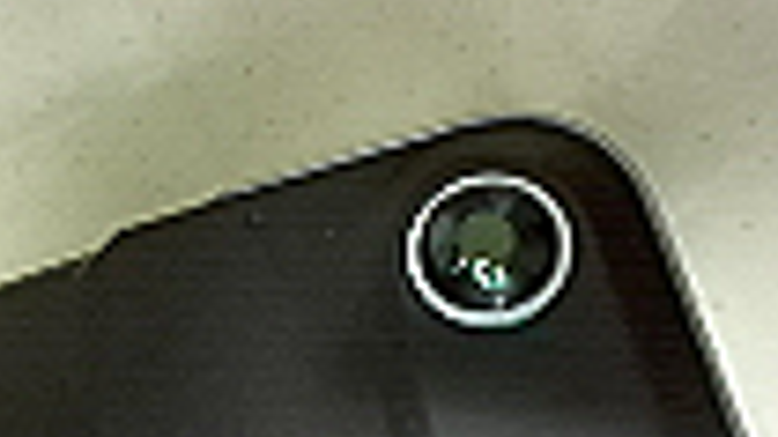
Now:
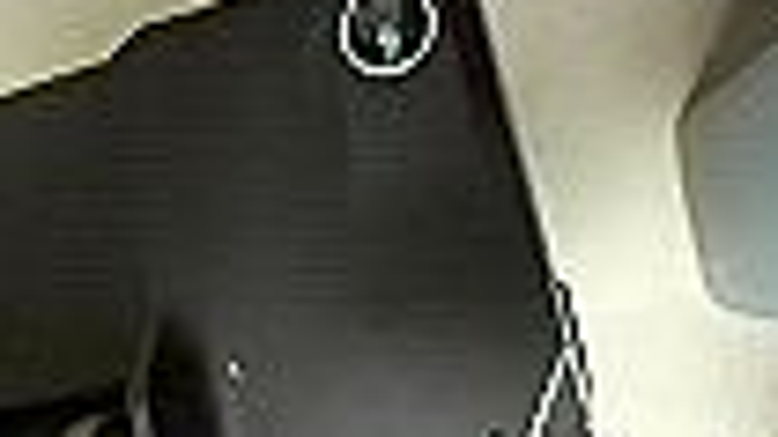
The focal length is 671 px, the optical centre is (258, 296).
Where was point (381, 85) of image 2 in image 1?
[482, 336]
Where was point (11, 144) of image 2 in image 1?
out of view
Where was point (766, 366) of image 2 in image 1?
out of view
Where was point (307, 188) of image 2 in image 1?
out of view
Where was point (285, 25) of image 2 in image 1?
[320, 233]
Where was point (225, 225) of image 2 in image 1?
out of view
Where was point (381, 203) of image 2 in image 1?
out of view
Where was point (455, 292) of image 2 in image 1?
out of view
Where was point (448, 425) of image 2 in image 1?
out of view
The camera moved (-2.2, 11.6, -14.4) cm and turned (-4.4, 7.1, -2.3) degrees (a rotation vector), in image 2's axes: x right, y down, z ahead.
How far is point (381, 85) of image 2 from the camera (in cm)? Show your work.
Match in image 1: (482, 336)
Lens distortion: small
Corrected for the turn = (482, 336) rotated by (4.4, -7.1, 2.3) degrees = (392, 291)
Shift in y = 291 - 85 = 206 px
Pixels from centre = 291 - 296 = -5 px
Depth = (focal length * move down - pixels from centre * move ahead) / shift = (671 * 11.6 - (-5) * (-14.4)) / 206 = (7783.6 - 72) / 206 = 7711.6 / 206 = 37.4 cm
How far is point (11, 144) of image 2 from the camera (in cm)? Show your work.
Match in image 1: out of view, so can't triangulate
Depth ~ 49.5 cm
